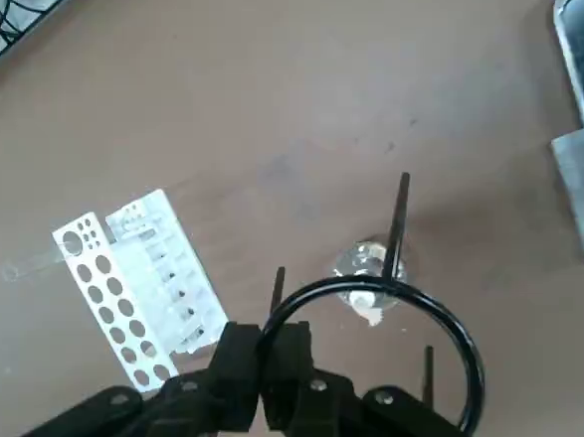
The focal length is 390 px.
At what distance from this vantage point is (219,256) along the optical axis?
499 mm

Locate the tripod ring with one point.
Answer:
(447, 322)

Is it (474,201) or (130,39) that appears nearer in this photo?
(474,201)

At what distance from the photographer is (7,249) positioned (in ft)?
2.012

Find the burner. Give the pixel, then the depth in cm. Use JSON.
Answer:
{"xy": [363, 260], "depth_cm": 44.2}

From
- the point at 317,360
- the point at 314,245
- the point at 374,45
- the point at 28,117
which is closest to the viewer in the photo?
the point at 374,45

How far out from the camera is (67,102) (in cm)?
51.2

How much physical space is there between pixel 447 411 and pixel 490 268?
0.621ft

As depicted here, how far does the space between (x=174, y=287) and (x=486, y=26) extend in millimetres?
468

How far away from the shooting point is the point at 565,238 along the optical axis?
0.378m

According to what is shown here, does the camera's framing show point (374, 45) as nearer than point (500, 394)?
Yes

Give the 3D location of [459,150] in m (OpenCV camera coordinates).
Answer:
(0.169, -0.069, 0.388)

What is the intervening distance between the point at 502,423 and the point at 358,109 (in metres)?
0.397

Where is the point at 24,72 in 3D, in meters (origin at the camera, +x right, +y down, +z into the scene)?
(-0.365, -0.199, 0.521)

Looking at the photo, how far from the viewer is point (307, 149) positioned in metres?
0.432

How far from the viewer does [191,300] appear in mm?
520

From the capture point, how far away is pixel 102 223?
54.2cm

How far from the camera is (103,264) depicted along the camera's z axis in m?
0.437

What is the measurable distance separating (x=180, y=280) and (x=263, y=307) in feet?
0.391
